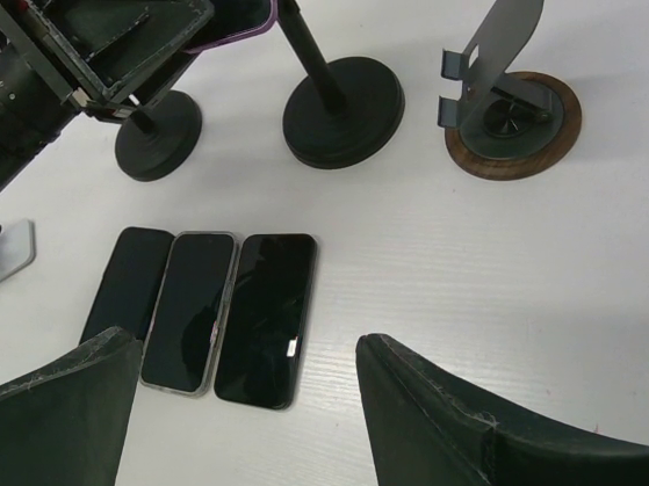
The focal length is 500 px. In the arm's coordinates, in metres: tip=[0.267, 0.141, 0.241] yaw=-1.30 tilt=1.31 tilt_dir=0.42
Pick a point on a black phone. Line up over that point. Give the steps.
Black phone: at (125, 298)
Where the gripper would land: (412, 421)
Gap right in the image ≈ -0.261 m
Gap up in the image ≈ 0.130 m
Image right, in the arm's axes = (cos(yaw), sin(yaw)) = (cos(-1.30), sin(-1.30)) = (0.267, -0.964)
Image up, in the arm's axes = (-sin(yaw), cos(yaw)) = (0.964, 0.267)
Move = gap right × image right + gap up × image up = -0.261 × (0.267, -0.964) + 0.130 × (0.964, 0.267) = (0.056, 0.286) m
Target = tip + move = (0.267, 0.141) + (0.056, 0.286) = (0.323, 0.427) m
Distance to move = √(0.056² + 0.286²) = 0.291 m
Lined up before the move (within 0.02 m)? 0.291 ≥ 0.02, so no
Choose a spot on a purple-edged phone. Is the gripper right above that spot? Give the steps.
Purple-edged phone: at (238, 26)
Where the gripper would land: (412, 421)
Gap right in the image ≈ -0.041 m
Gap up in the image ≈ 0.213 m
Image right, in the arm's axes = (cos(yaw), sin(yaw)) = (cos(-1.30), sin(-1.30)) = (0.267, -0.964)
Image up, in the arm's axes = (-sin(yaw), cos(yaw)) = (0.964, 0.267)
Move = gap right × image right + gap up × image up = -0.041 × (0.267, -0.964) + 0.213 × (0.964, 0.267) = (0.194, 0.096) m
Target = tip + move = (0.267, 0.141) + (0.194, 0.096) = (0.461, 0.237) m
Distance to move = √(0.194² + 0.096²) = 0.216 m
Lined up (within 0.02 m)? 0.216 ≥ 0.02, so no
